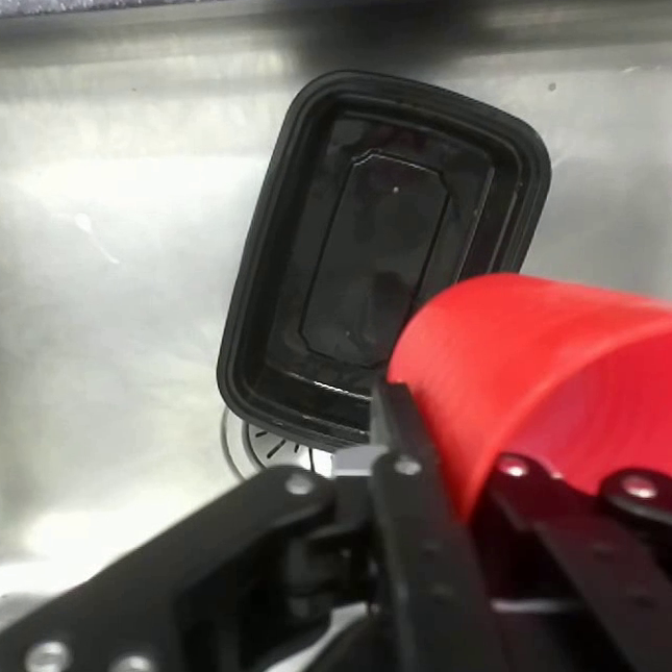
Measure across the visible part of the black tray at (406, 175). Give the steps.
Actual size ≈ 22.7 cm
Edges: (318, 446), (437, 88)
Apparent size = √((437 − 318)² + (446 − 88)²) = 377 px
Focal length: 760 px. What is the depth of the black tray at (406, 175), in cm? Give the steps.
Depth = focal length × actual size / apparent size = 760 × 22.7 / 377 = 45.8 cm
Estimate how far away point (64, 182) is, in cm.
50.0
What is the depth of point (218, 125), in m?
0.478
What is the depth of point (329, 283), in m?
0.503
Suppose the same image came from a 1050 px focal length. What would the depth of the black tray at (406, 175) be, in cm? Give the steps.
Depth = focal length × actual size / apparent size = 1050 × 22.7 / 377 = 63.2 cm
